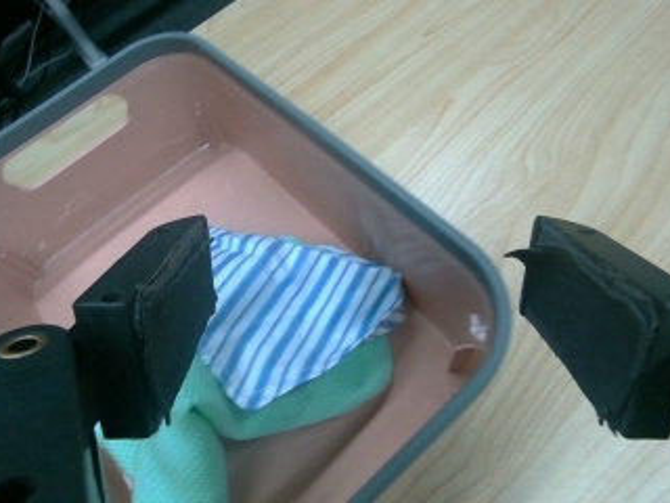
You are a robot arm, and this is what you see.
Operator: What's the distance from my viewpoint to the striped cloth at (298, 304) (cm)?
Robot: Its depth is about 22.3 cm.
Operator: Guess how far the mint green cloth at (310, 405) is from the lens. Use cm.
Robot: Approximately 20.3 cm.
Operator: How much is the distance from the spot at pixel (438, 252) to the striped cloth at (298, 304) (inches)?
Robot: Best guess: 3.0 in.
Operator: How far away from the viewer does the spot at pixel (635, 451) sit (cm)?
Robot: Roughly 20.3 cm from the viewpoint.
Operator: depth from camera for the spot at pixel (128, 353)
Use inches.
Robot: I'd estimate 2.8 in.
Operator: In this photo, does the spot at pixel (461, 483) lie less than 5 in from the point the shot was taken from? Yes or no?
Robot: no
